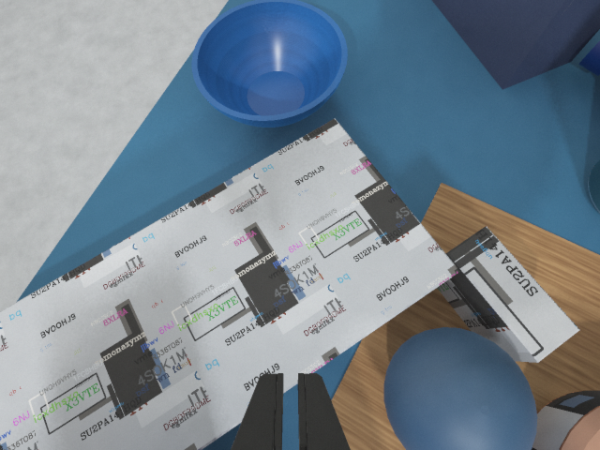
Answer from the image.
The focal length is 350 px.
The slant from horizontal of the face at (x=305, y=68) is 45 deg.
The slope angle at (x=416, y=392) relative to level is 49 deg.
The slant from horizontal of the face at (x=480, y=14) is 90 deg.
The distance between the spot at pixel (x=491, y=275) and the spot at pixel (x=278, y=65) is 18 centimeters.
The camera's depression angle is 70 deg.
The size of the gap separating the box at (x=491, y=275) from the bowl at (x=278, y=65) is 10 centimeters.
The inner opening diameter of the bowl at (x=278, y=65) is 8 centimeters.
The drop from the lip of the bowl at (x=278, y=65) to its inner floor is 3 centimeters.
